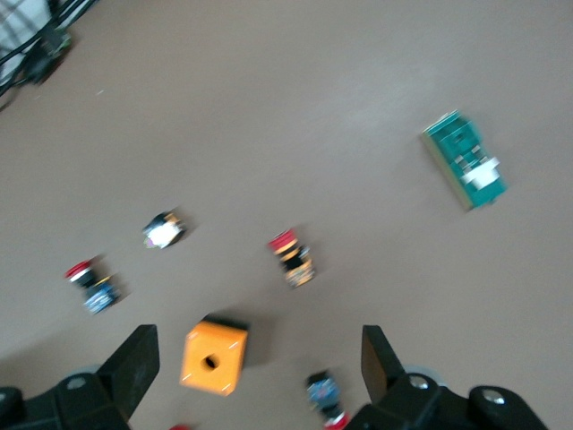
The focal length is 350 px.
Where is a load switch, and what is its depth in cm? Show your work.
Pixel: (465, 160)
Opposite edges: (440, 119), (492, 201)
Span in the image = sqrt((492 - 440)^2 + (201 - 119)^2) = 97 px
Physical span ≈ 12.1 cm
Depth = focal length * physical span / span in the image = 350 * 12.1 / 97 = 43.7 cm
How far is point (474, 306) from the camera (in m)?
0.48
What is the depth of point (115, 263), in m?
0.54
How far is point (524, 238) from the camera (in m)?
0.46
